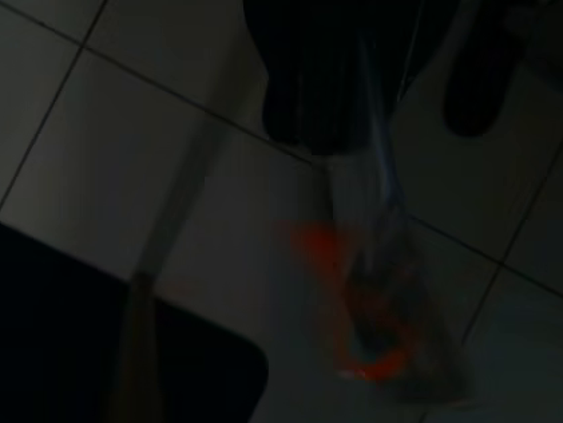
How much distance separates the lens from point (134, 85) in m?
0.678

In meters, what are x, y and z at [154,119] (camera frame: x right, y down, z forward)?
(-0.163, -0.118, 0.683)

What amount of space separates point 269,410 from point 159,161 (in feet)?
1.224

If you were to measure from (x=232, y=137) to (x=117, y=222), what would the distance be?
185 mm

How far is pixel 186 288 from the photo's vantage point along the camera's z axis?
701 mm

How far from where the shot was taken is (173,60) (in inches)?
26.75

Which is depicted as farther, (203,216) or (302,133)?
(203,216)

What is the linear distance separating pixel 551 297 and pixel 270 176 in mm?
436

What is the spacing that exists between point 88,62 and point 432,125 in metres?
0.451

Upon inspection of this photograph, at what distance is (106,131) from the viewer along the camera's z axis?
0.680 m

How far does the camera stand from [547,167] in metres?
0.715

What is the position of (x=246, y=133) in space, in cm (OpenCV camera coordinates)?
(-4.5, -10.2, 69.0)

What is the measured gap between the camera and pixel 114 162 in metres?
0.683

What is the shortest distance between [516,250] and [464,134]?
0.182m

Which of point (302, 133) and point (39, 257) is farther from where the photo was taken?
point (39, 257)

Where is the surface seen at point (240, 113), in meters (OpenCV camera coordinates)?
(-0.053, -0.127, 0.688)

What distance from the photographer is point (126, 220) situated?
0.689 m

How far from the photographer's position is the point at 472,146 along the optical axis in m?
0.705

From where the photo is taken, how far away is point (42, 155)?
0.677m

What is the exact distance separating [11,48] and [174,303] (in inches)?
15.05
